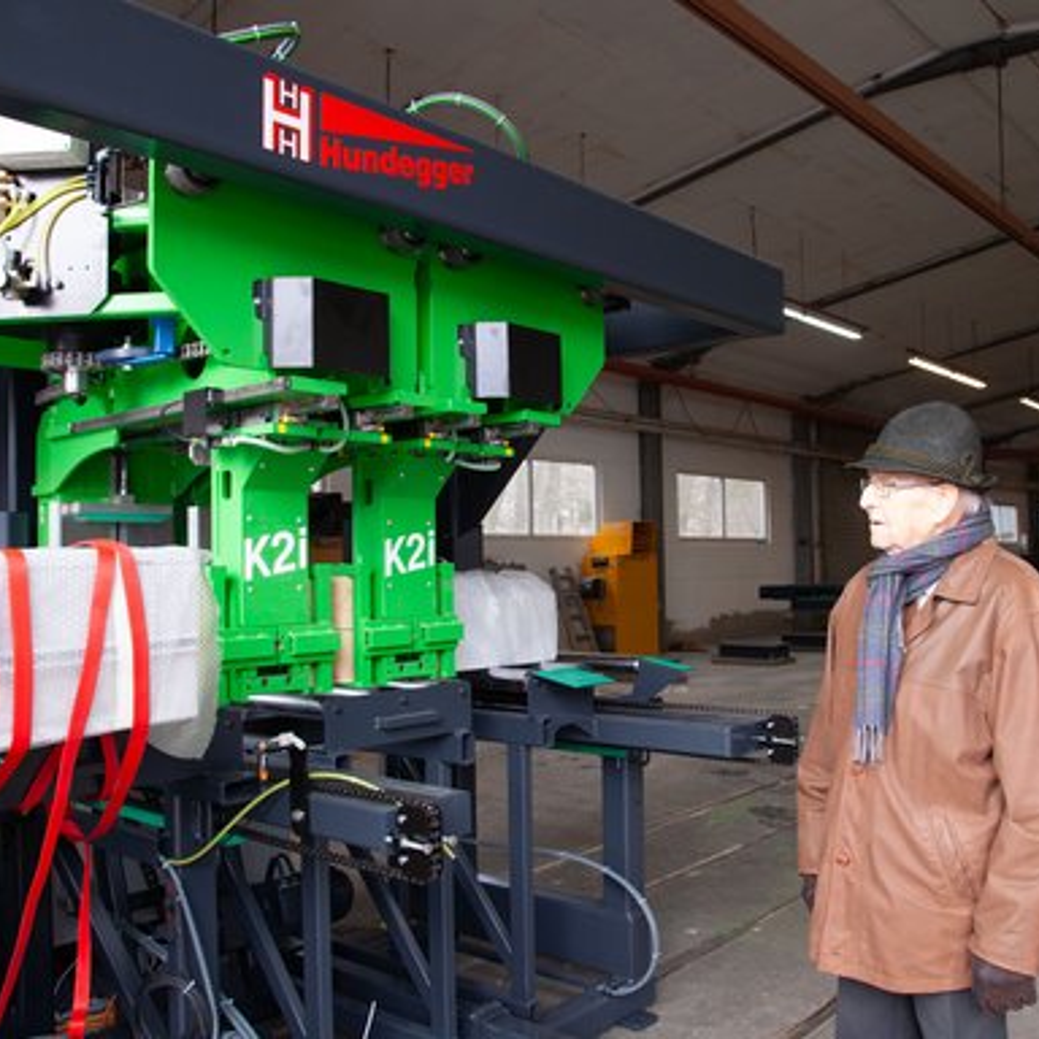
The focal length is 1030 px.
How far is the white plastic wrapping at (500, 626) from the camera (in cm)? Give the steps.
Edges: (458, 617), (558, 617)
True size ~ 25.9 cm
Apparent size = 558 - 458 = 100 px
Depth = focal length * true size / apparent size = 1030 * 25.9 / 100 = 266.8 cm
